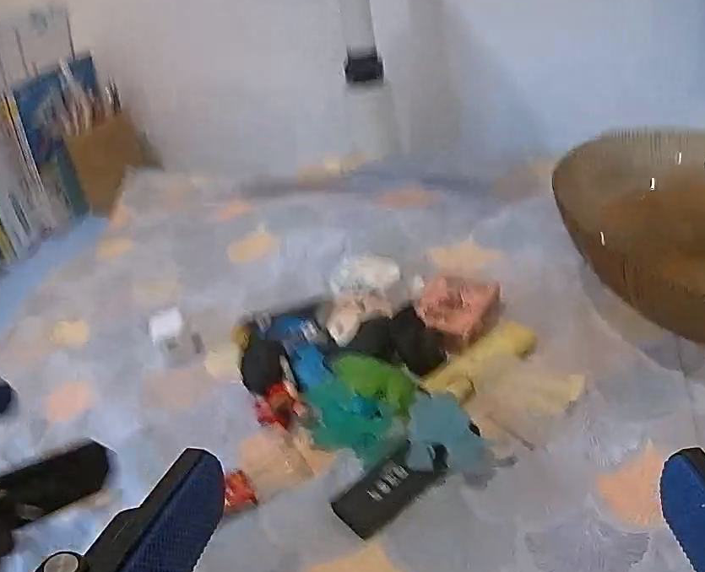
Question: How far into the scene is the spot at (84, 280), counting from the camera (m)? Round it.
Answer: 0.50

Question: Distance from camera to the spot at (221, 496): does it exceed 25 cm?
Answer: No

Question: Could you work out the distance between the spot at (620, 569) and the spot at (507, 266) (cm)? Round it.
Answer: 25

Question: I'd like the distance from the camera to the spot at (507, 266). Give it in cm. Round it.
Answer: 39

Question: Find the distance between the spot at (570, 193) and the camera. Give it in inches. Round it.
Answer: 14

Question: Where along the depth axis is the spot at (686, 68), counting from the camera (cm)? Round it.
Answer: 40

